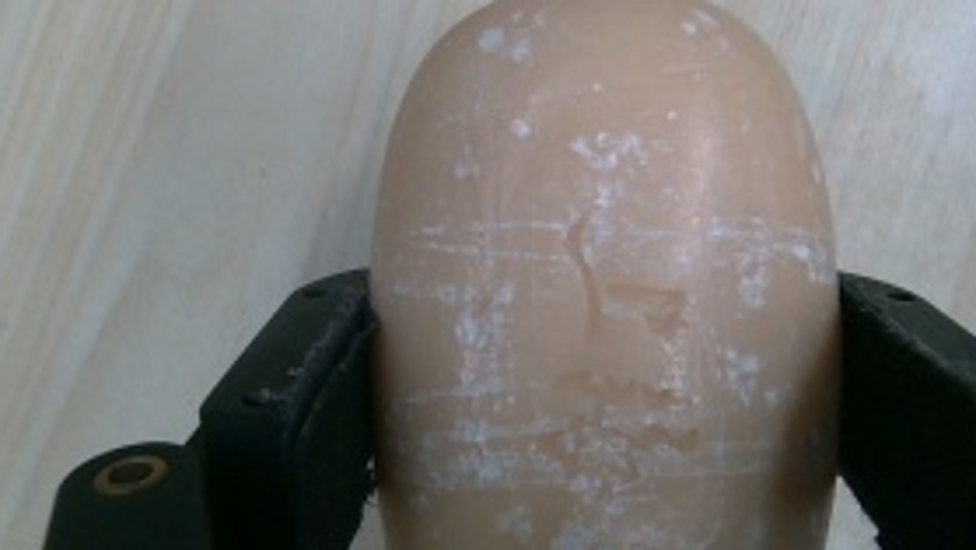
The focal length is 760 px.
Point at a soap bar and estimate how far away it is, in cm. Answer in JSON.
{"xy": [606, 359], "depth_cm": 7.5}
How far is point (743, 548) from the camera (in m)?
0.08
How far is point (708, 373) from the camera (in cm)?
7.6
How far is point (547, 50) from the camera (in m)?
0.08
